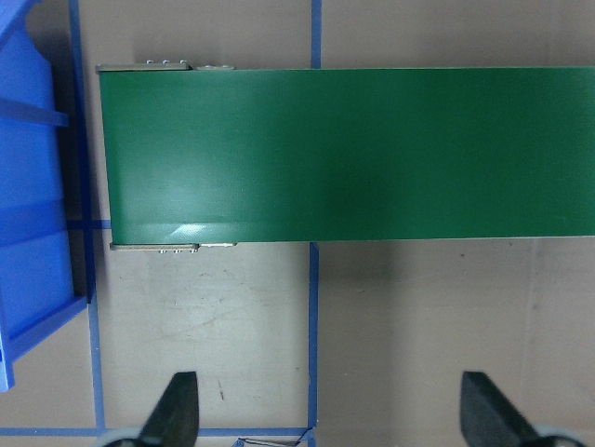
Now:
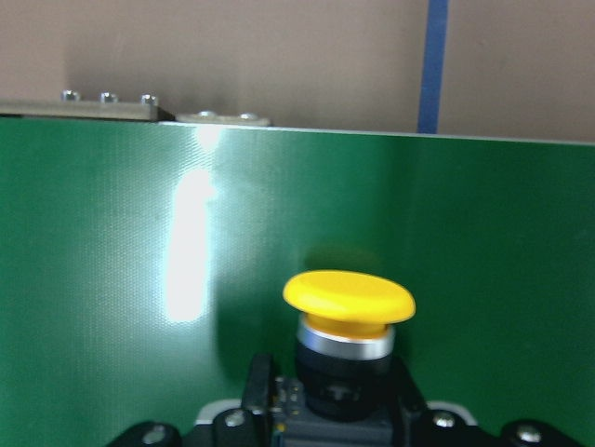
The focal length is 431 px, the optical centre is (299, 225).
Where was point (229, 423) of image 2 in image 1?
on the gripper
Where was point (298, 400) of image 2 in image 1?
on the gripper
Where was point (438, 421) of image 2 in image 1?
on the gripper
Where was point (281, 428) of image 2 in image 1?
on the gripper
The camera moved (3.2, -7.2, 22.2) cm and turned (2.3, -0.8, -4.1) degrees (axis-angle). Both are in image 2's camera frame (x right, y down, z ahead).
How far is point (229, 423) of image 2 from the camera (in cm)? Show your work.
Match in image 1: it moves with the camera, so can't triangulate
Estimated depth ≈ 10.7 cm
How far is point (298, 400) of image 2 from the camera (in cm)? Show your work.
Match in image 1: it moves with the camera, so can't triangulate
Estimated depth ≈ 13.0 cm
